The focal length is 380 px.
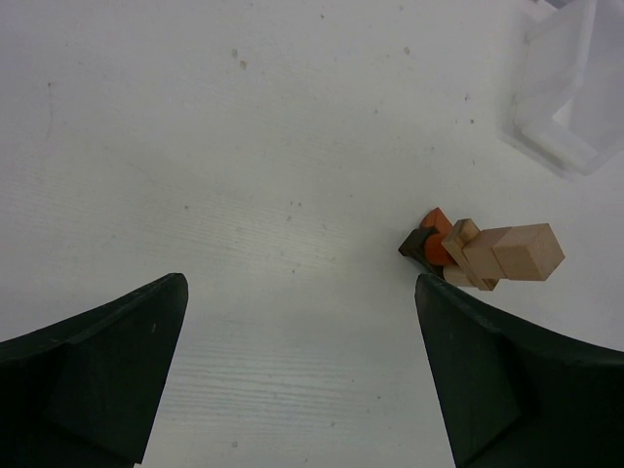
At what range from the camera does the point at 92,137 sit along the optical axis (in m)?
0.272

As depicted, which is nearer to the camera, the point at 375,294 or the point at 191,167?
the point at 191,167

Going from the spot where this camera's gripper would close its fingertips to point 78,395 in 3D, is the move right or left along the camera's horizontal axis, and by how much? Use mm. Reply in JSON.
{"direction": "left", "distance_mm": 47}

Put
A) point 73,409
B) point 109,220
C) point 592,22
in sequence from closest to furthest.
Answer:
1. point 73,409
2. point 109,220
3. point 592,22

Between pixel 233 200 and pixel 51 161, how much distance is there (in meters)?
0.128

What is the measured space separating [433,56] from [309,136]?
0.615 feet

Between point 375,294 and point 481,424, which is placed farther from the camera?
point 375,294

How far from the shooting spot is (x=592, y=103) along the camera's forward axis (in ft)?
1.590

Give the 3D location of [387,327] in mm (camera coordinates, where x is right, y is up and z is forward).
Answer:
(66, -86, 364)

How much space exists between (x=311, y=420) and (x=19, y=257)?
252 millimetres

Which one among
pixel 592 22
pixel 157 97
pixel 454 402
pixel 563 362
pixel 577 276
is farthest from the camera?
pixel 577 276

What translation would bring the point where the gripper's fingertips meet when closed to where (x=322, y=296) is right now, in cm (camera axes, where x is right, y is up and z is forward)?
(1.2, -2.9, 18.9)

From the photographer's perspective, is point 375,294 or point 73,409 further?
point 375,294

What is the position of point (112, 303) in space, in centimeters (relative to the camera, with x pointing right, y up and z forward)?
(-6.1, -2.0, 11.2)

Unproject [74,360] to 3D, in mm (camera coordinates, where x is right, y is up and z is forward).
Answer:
(-55, -28, 85)

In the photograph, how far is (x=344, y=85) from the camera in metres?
0.365

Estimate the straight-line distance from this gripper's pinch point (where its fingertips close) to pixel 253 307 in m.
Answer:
0.172

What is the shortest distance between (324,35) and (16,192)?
0.285 metres

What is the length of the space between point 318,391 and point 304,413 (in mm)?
21

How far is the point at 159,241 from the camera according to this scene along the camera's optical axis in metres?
0.285

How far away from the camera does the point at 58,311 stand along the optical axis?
0.255 meters

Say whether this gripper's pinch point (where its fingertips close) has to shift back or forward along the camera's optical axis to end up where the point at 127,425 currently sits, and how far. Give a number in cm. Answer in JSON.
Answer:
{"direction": "back", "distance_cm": 4.2}

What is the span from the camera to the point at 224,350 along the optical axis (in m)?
0.299

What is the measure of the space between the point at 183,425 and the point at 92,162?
0.205 meters

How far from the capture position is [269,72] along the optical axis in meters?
0.333

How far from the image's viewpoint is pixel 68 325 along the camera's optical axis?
0.095 metres

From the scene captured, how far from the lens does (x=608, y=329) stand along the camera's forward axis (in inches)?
20.53
